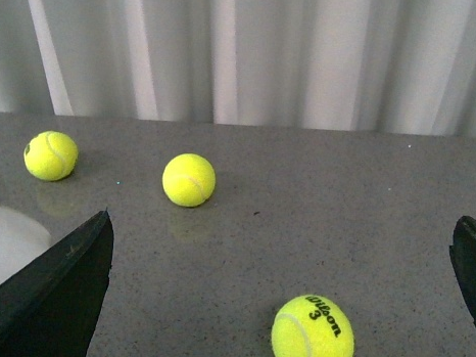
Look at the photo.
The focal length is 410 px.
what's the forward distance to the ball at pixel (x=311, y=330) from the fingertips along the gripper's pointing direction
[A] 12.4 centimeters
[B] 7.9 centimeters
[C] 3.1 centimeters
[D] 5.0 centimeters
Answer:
A
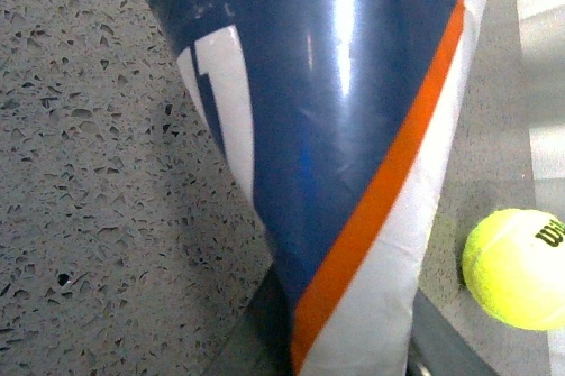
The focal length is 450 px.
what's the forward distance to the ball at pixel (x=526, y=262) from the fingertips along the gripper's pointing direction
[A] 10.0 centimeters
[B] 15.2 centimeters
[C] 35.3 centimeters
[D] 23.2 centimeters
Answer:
A
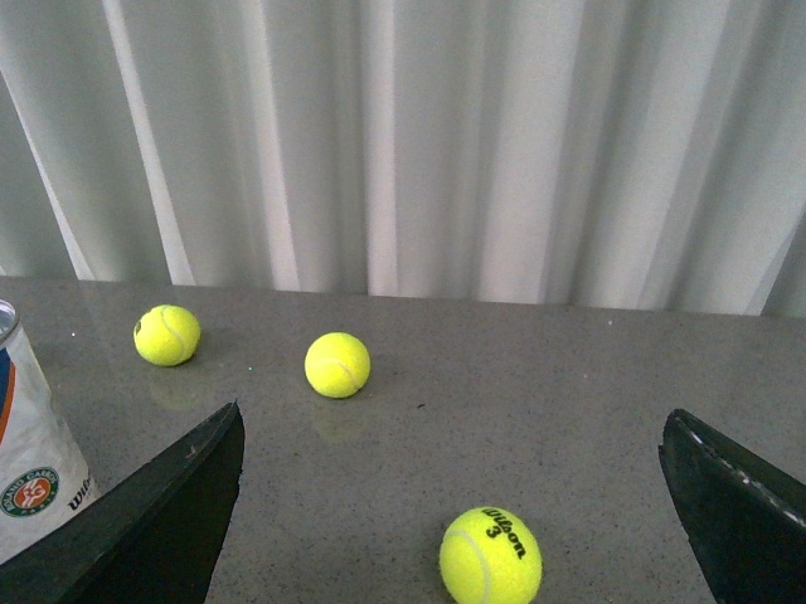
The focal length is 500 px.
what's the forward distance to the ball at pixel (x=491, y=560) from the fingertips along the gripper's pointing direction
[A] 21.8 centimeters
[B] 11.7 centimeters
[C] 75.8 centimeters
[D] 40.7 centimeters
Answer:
B
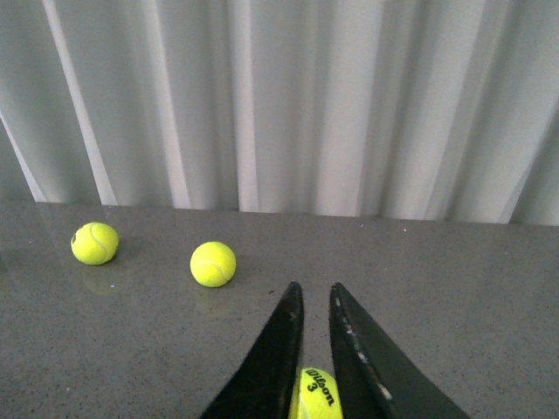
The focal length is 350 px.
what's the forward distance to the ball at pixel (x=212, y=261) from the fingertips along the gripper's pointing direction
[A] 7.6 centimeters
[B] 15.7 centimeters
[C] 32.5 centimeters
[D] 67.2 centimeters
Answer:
C
